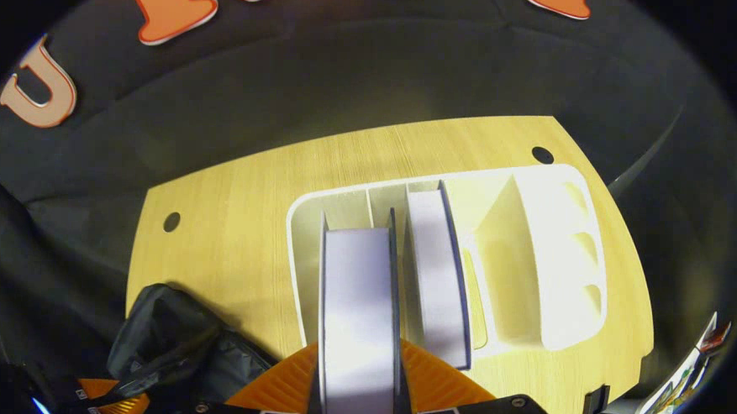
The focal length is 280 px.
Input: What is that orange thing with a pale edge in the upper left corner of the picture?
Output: It looks like a cut-out letter U.
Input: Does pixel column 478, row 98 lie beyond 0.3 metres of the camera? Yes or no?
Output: yes
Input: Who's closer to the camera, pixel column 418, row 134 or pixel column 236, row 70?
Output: pixel column 236, row 70
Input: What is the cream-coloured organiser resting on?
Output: It is resting on a light wooden tabletop.
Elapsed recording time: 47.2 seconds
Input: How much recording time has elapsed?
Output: 47.2 seconds
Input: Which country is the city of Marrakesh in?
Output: Morocco
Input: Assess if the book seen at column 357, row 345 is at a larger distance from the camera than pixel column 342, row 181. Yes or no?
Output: no
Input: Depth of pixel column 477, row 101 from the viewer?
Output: 0.472 metres
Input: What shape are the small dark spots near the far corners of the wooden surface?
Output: They are round.
